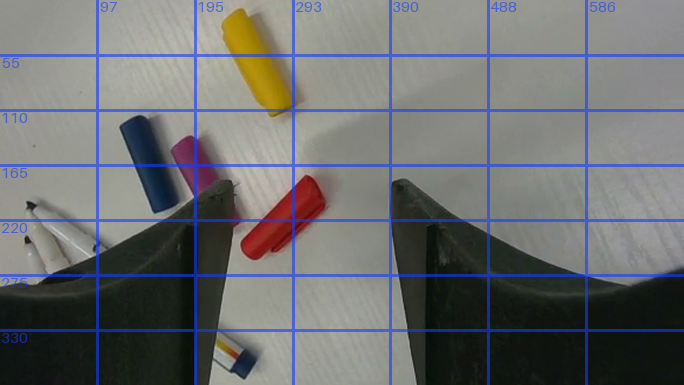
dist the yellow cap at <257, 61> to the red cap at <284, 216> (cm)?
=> About 6.0 centimetres
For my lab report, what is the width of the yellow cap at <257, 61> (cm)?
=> About 1.3 centimetres
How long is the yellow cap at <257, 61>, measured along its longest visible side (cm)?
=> About 4.2 centimetres
